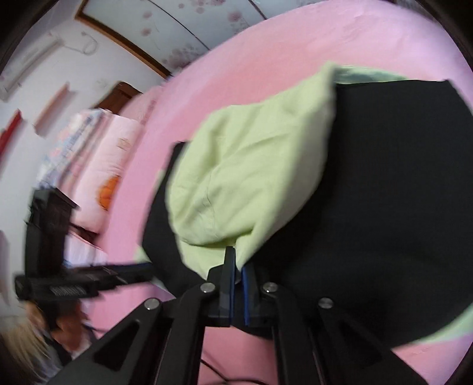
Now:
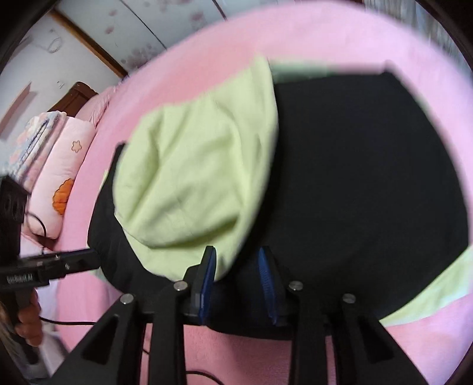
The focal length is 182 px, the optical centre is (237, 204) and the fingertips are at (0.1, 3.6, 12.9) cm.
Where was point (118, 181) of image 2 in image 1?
[174, 181]
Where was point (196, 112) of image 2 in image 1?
[262, 112]
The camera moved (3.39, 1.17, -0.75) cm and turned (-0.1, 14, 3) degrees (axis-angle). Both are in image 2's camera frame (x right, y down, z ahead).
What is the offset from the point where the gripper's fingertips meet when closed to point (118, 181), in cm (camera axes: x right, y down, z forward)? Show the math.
Match in image 1: (174, 181)
Lens distortion: too large to triangulate
Depth ≈ 18.6 cm
Right of the camera ≈ -14.6 cm
Down from the camera ≈ -2.8 cm
From the fingertips = (right, down, depth) - fingertips = (-14.6, -2.8, 18.6) - (0.1, 3.6, 12.9) = (-14.7, -6.4, 5.7) cm
Between the fingers? no
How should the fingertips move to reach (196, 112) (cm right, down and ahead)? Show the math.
Match in image 1: (262, 112)
Lens distortion: too large to triangulate
Depth ≈ 20.2 cm
Right of the camera ≈ -5.2 cm
Down from the camera ≈ -11.4 cm
From the fingertips = (right, down, depth) - fingertips = (-5.2, -11.4, 20.2) - (0.1, 3.6, 12.9) = (-5.3, -15.0, 7.3) cm
Between the fingers? no
